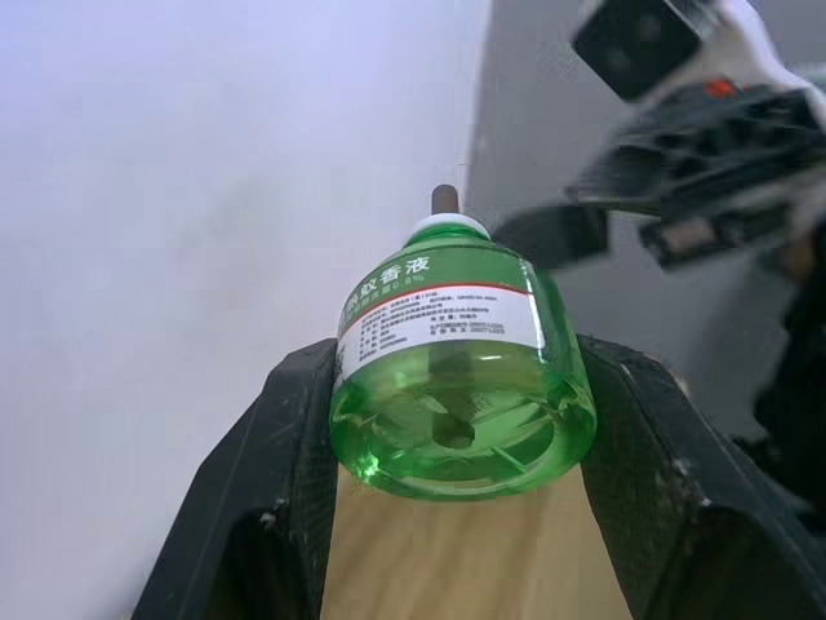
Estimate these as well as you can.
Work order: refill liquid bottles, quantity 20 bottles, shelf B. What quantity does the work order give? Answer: 20 bottles
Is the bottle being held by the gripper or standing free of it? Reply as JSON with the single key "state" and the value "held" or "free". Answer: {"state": "held"}
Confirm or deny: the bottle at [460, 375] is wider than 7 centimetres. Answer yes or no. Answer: no
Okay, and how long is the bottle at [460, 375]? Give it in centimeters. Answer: 5.6 centimetres
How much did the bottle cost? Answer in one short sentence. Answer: The photo doesn't show what the bottle cost, so I can't tell.
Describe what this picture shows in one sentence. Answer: Two black gripper jaws hold a clear green bottle with a printed label in Chinese, with a pale surface and blurry dark equipment in the background.
